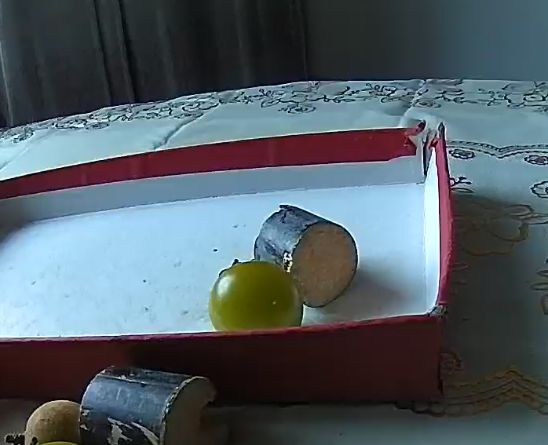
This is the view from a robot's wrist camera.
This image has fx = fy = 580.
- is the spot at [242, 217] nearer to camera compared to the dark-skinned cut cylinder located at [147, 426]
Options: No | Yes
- No
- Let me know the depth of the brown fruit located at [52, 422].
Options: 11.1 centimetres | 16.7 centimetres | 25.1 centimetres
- 16.7 centimetres
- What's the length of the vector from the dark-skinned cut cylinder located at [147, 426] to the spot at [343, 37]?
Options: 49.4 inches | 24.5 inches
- 49.4 inches
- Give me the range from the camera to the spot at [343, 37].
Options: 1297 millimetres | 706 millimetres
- 1297 millimetres
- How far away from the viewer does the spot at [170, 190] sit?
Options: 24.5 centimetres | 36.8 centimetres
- 36.8 centimetres
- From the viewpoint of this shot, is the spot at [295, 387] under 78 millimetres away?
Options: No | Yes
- No
